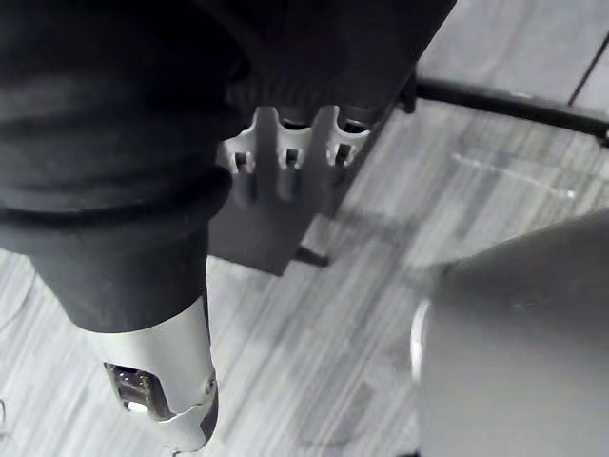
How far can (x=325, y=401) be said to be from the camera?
0.630 metres

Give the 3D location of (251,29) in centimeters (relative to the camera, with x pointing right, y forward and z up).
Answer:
(-0.8, 4.8, 3.5)

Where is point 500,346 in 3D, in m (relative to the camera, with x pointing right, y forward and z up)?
(0.101, 0.142, -0.054)

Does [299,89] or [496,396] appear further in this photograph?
[496,396]

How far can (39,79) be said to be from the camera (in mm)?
51

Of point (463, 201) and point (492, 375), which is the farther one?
point (463, 201)

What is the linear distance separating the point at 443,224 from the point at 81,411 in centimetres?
119.3

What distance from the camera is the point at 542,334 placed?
0.126 meters

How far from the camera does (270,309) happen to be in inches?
28.70

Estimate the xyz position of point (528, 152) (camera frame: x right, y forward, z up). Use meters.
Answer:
(0.453, 0.561, 0.167)

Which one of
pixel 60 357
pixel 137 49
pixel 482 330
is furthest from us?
pixel 60 357

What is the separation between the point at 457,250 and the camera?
0.579 meters

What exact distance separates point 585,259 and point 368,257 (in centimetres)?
56.3

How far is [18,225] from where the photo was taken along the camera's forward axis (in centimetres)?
4.5

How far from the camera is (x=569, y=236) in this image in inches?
4.17

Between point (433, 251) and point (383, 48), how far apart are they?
0.605 m

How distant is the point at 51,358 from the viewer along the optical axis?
103.6cm

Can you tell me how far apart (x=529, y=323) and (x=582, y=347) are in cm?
2.3

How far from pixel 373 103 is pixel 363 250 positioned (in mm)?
611

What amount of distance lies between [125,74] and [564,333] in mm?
169

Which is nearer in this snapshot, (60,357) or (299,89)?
(299,89)

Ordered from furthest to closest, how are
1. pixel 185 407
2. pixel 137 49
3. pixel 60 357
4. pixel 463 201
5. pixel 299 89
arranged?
pixel 60 357, pixel 463 201, pixel 185 407, pixel 299 89, pixel 137 49

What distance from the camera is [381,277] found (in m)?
0.632
